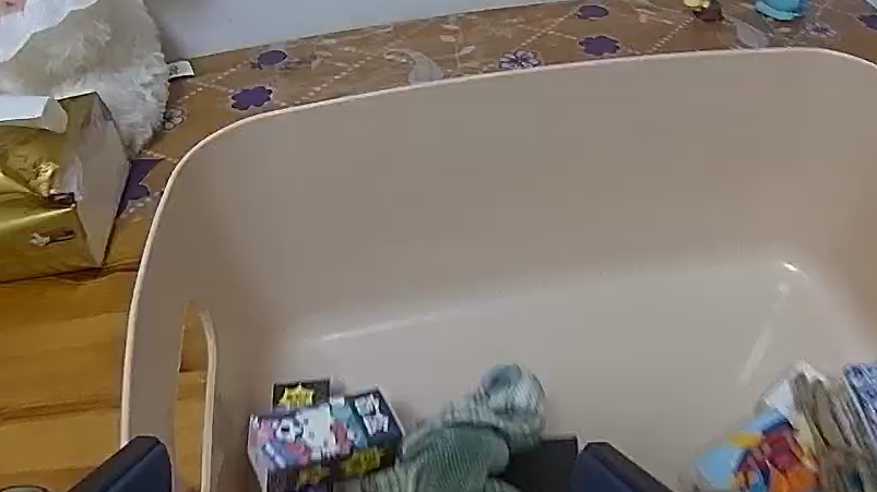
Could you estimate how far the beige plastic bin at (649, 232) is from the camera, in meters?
Approx. 0.361 m.

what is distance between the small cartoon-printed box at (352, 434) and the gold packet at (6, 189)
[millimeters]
Approx. 261 mm.

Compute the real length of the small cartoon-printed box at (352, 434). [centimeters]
Approx. 5.3 cm.

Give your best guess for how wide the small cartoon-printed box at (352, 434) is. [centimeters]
Approx. 2.7 cm.

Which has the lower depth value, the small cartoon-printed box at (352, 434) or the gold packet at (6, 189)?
The small cartoon-printed box.

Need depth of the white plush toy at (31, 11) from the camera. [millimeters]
Approx. 443 mm.

